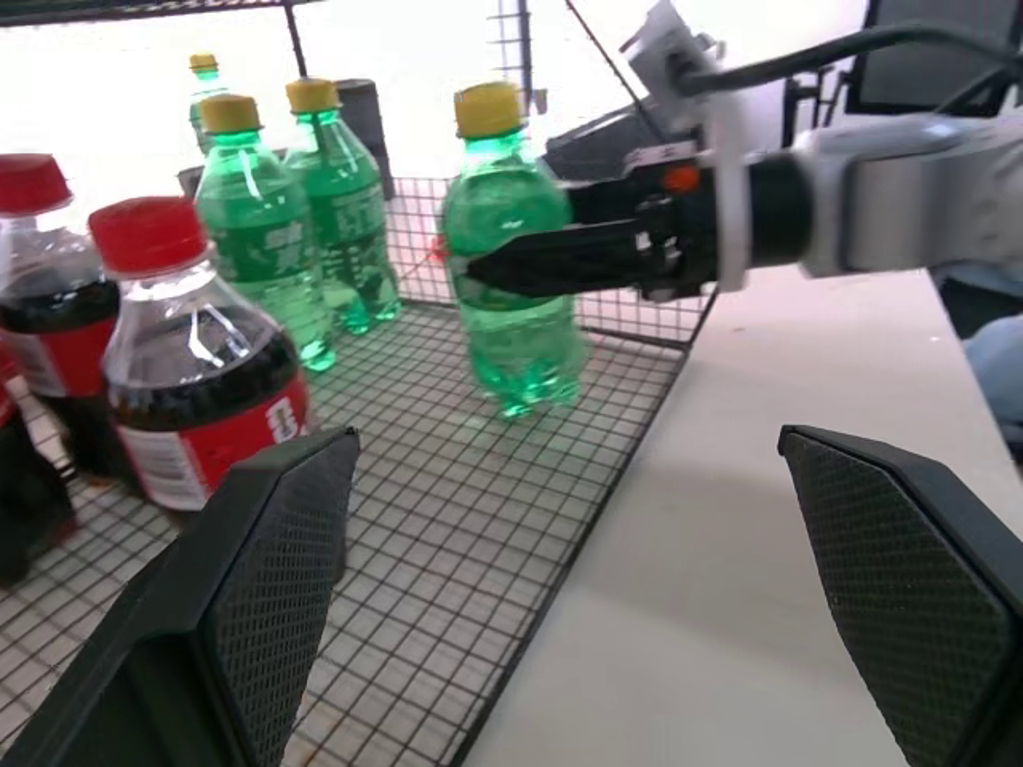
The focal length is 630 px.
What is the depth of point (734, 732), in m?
0.195
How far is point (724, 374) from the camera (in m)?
0.366
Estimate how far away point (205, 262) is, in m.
0.195
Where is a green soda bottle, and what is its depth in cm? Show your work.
Position in the image: (339, 174)
Edge pixels: (305, 80), (378, 321)
Size in the image = √((378 − 305)² + (321 − 80)²) = 252 px
Physical size ≈ 15.7 cm
Distance = focal length × physical size / size in the image = 630 × 15.7 / 252 = 39.2 cm
